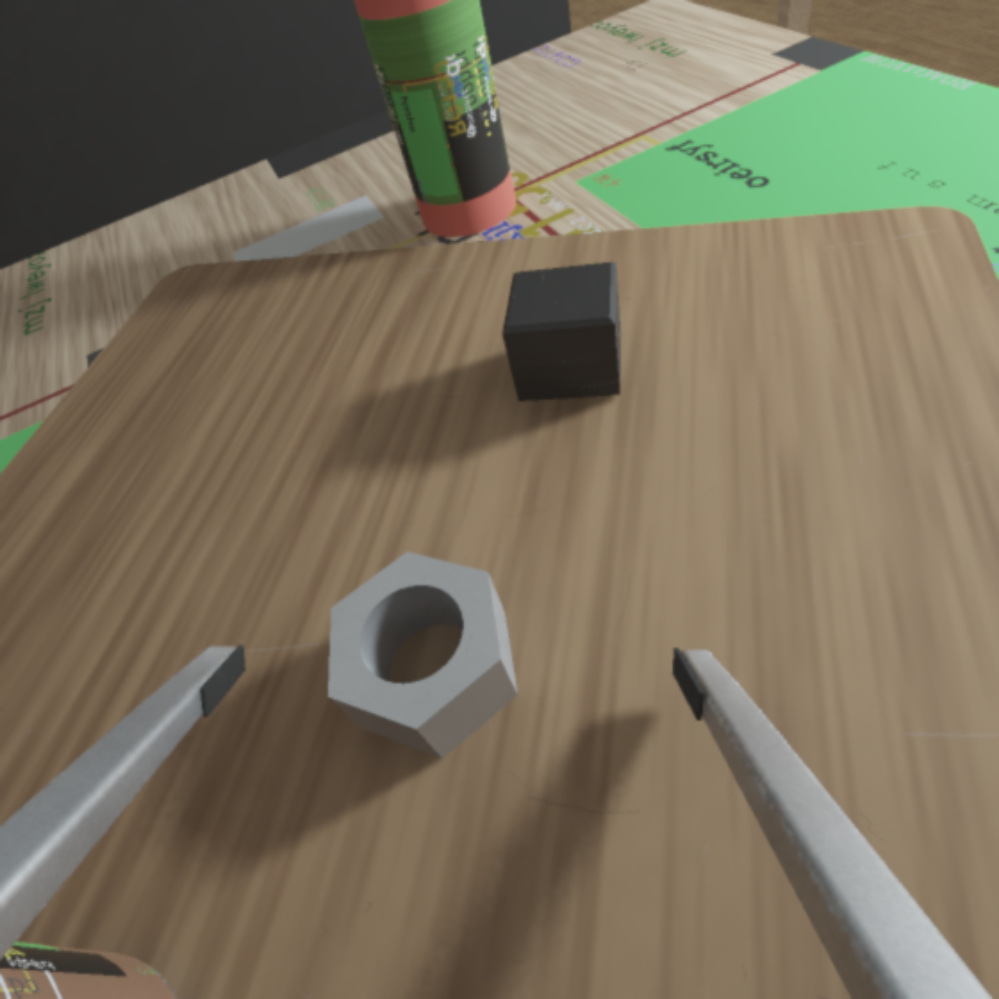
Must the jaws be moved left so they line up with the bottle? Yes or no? yes
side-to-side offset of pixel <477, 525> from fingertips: right: 0.2 cm
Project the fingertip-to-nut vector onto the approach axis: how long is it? approximately 1.9 cm
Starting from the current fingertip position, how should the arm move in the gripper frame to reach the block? right: 2.7 cm, up: 7.1 cm and forward: 6.4 cm
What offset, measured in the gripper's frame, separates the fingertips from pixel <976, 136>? right: 19.6 cm, up: 14.8 cm and forward: 15.3 cm
